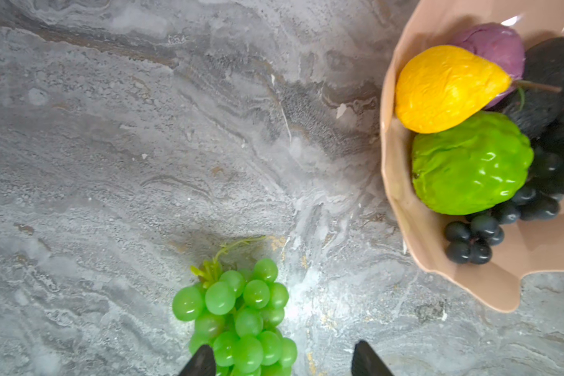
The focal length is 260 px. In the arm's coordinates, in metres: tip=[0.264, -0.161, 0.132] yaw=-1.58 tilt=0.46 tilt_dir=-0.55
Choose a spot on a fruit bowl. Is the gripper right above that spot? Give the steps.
Fruit bowl: at (528, 3)
Spot straight below the gripper: (249, 280)
Error right in the image ~ 0.223 m
Error up in the image ~ 0.195 m
Image right, in the arm's axes = (cos(yaw), sin(yaw)) = (cos(-1.58), sin(-1.58)) = (-0.009, -1.000)
Image up, in the arm's axes = (-sin(yaw), cos(yaw)) = (1.000, -0.009)
Move = error right * image right + error up * image up = 0.223 * (-0.009, -1.000) + 0.195 * (1.000, -0.009) = (0.193, -0.225) m
Target = tip + move = (0.264, -0.161) + (0.193, -0.225) = (0.457, -0.386) m
Distance to move = sqrt(0.193**2 + (-0.225)**2) = 0.296 m
Lined up (within 0.02 m)? 0.296 >= 0.02, so no
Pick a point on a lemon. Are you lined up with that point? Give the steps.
Lemon: at (449, 82)
Spot straight below the gripper: (249, 280)
Error right in the image ~ 0.116 m
Error up in the image ~ 0.117 m
Image right, in the arm's axes = (cos(yaw), sin(yaw)) = (cos(-1.58), sin(-1.58)) = (-0.009, -1.000)
Image up, in the arm's axes = (-sin(yaw), cos(yaw)) = (1.000, -0.009)
Move = error right * image right + error up * image up = 0.116 * (-0.009, -1.000) + 0.117 * (1.000, -0.009) = (0.116, -0.117) m
Target = tip + move = (0.264, -0.161) + (0.116, -0.117) = (0.380, -0.278) m
Distance to move = sqrt(0.116**2 + (-0.117)**2) = 0.165 m
Lined up (within 0.02 m)? 0.165 >= 0.02, so no
